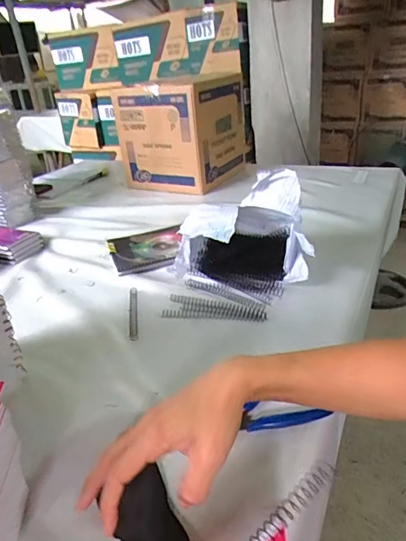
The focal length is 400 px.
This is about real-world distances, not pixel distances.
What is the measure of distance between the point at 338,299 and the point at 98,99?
1807 mm

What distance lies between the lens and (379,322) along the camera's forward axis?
1.824 m

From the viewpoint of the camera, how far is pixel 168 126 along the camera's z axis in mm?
1047

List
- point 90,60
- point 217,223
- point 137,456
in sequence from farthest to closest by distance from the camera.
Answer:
point 90,60 > point 217,223 > point 137,456

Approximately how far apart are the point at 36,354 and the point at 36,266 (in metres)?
0.287

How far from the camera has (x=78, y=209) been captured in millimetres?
1087

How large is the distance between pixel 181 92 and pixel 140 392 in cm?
75.6

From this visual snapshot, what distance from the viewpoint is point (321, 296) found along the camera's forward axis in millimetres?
634

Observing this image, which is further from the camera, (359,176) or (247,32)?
(247,32)

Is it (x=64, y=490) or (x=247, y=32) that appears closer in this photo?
(x=64, y=490)

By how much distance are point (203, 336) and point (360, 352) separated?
290 millimetres

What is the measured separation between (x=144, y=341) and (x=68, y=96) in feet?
6.118

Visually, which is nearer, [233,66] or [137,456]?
[137,456]

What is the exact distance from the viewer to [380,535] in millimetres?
1047

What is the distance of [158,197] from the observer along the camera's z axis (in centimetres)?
116.8

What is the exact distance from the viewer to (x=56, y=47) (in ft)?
6.306

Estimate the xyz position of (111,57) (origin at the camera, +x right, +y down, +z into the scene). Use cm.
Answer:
(-42.7, -99.8, 189.4)

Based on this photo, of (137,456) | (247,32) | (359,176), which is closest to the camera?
(137,456)

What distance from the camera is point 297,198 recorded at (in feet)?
2.063

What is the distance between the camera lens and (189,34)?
166.1 cm

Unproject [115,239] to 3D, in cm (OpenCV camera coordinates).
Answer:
(-18.8, -6.7, 87.1)

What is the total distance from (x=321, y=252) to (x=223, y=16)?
125.8cm

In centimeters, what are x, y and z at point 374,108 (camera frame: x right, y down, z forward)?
(95.1, -90.2, 224.8)
